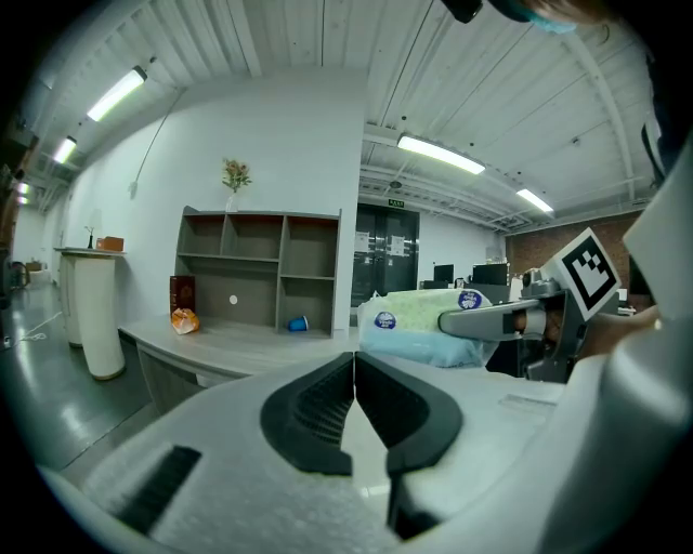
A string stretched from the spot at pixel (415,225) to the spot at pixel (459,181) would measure 1.47 m.
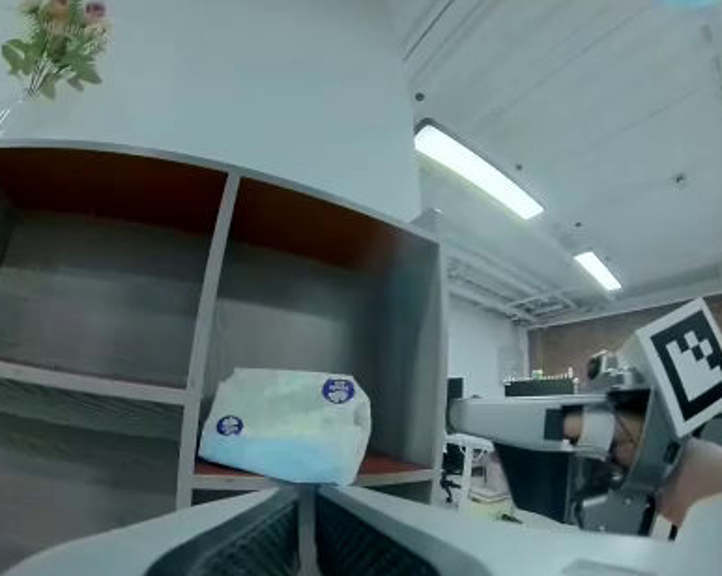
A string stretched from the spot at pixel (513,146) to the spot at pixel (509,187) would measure 0.49 m.
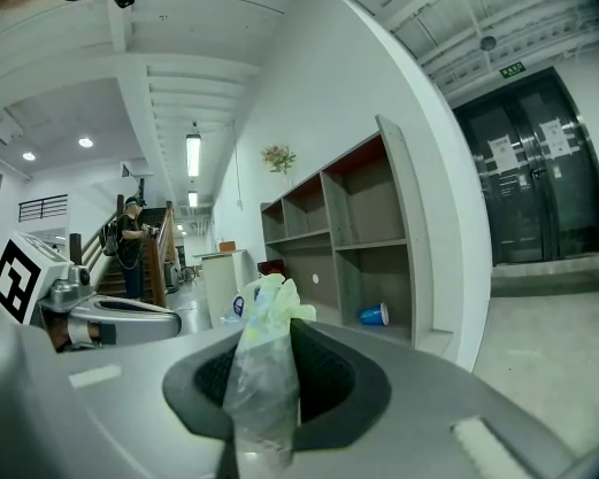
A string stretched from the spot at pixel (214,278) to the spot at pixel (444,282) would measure 1.55 m.
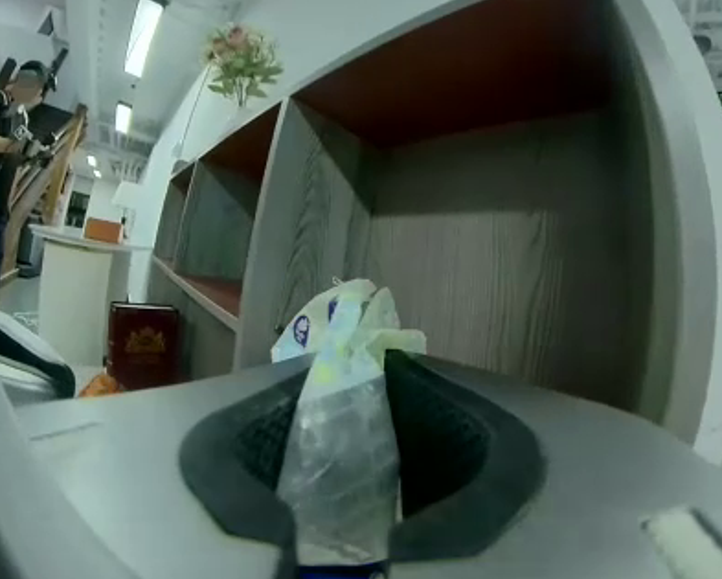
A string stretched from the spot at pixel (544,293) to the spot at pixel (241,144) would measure 0.40 m.
